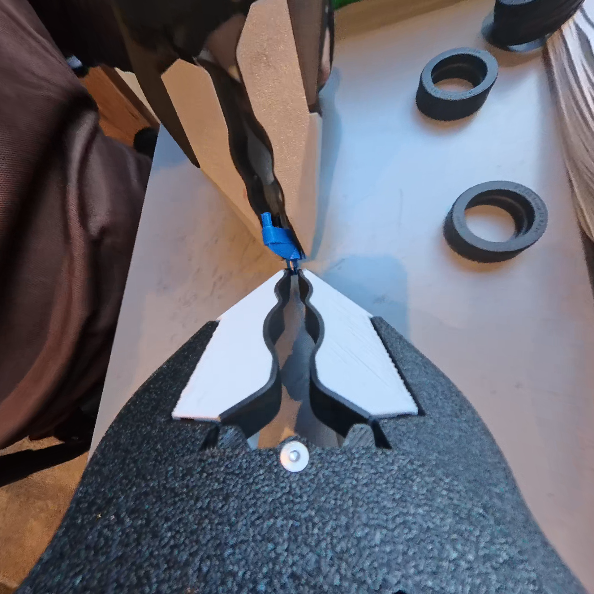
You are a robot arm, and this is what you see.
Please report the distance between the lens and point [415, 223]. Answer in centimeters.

The depth is 15.2cm.

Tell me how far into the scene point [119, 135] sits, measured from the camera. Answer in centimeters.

Close to 71.9cm.

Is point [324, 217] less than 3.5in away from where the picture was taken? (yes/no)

No.

